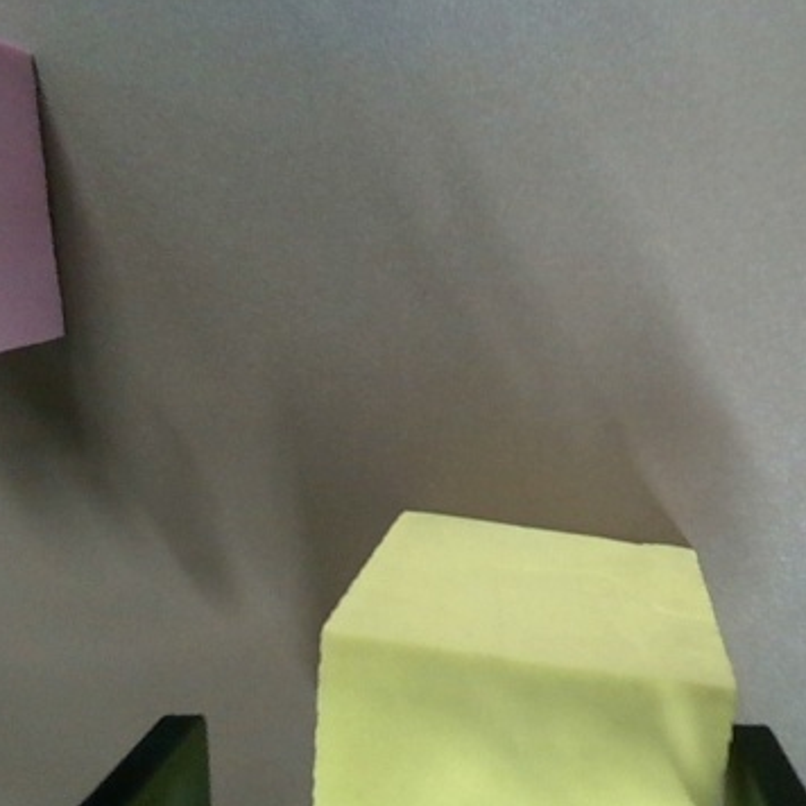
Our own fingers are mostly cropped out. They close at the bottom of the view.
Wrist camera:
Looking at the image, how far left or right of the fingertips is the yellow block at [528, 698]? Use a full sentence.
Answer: The left/right gap between the gripper fingers and the yellow block at [528, 698] measures 0.011 metres to the right.
